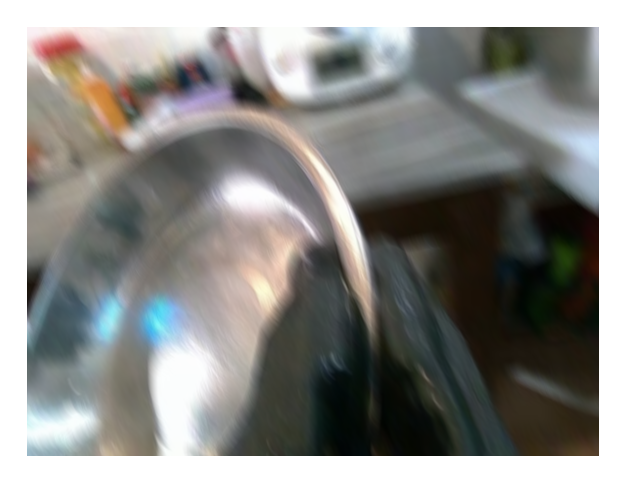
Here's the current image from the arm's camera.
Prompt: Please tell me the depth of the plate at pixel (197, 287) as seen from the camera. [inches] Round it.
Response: About 6 inches from the camera.

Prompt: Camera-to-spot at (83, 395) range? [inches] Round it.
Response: I'd say 6 inches.

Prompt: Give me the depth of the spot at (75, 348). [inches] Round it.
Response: About 6 inches.

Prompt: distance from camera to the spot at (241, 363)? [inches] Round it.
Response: I'd say 5 inches.

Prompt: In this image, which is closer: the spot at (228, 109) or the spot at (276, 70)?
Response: The spot at (228, 109) is closer to the camera.

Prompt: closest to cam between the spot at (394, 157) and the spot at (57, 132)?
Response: The spot at (394, 157) sits closer.

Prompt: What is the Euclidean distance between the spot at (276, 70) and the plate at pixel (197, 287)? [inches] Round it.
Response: Close to 25 inches.

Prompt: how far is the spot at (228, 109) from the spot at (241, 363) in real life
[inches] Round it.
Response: I'd say 3 inches.

